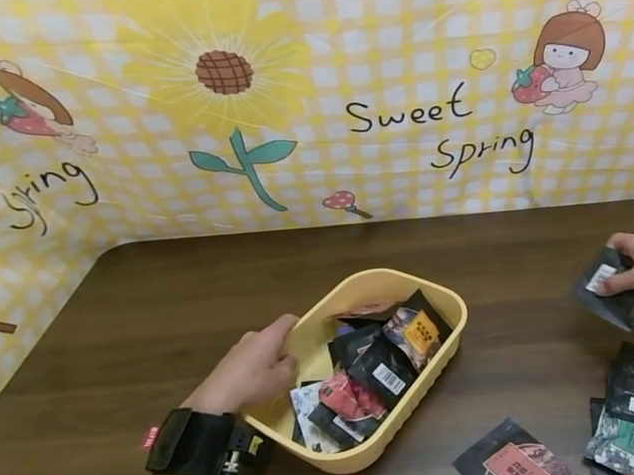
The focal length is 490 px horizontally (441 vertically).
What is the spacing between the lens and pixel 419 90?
0.593m

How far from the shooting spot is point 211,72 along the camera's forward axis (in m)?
0.560

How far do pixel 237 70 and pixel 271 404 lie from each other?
396mm

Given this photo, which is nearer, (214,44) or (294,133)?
(214,44)

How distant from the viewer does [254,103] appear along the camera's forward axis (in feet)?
1.985

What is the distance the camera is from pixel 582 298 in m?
0.481

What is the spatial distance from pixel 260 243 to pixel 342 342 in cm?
37.8

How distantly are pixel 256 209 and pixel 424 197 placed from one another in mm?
258

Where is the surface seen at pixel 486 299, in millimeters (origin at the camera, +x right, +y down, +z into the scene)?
(215, 89, 602)

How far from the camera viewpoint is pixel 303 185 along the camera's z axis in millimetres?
723

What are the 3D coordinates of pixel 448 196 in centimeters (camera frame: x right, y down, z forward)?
(20.6, -7.3, 75.5)

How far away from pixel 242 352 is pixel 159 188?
0.329 metres

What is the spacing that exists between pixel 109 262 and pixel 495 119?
632mm

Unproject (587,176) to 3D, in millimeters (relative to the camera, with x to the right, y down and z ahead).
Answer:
(418, -108, 694)

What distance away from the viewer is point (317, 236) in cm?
84.4

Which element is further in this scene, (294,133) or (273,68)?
(294,133)

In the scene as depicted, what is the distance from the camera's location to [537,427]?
0.452 metres

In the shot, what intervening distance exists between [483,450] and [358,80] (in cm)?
46.2

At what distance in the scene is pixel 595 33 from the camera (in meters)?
0.531

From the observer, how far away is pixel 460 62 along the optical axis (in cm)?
56.3
